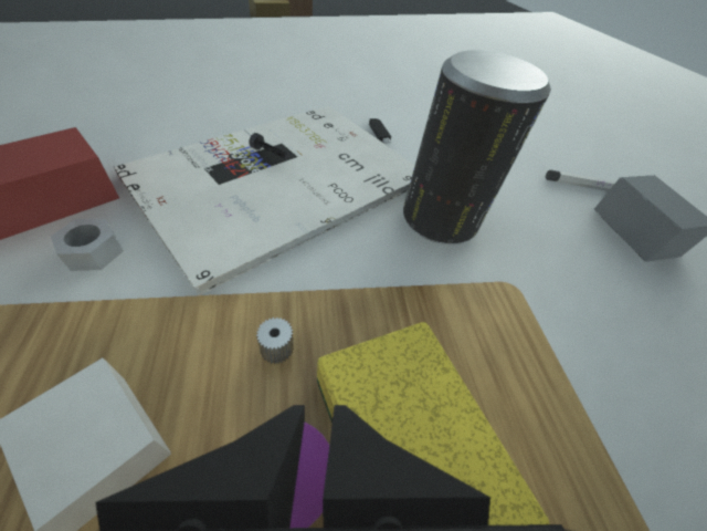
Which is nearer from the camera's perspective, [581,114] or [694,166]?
[694,166]

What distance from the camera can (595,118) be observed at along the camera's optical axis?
0.468m

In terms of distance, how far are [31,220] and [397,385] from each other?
27.5cm

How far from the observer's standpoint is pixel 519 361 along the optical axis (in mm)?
219

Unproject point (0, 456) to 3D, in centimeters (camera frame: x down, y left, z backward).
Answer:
(8.8, 16.3, -16.0)

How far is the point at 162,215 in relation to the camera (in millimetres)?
256

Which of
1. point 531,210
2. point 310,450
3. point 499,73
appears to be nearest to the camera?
point 310,450

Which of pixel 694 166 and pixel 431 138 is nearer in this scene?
pixel 431 138

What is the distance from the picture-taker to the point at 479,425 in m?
0.164

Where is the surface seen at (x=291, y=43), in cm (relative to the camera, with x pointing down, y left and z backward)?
(-34.1, 9.6, -53.2)

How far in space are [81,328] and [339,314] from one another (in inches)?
6.03

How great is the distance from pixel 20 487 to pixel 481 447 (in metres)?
0.188

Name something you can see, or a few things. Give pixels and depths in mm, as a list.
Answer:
- book [261,191]: 285 mm
- block [78,447]: 143 mm
- can [471,142]: 210 mm
- nut [83,236]: 238 mm
- sponge [428,415]: 165 mm
- gear [275,345]: 188 mm

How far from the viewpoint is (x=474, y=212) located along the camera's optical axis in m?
0.253

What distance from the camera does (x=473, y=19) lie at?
0.729m

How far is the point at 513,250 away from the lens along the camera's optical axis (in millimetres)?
285

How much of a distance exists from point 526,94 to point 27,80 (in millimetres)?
505

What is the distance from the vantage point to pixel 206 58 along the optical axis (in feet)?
1.530
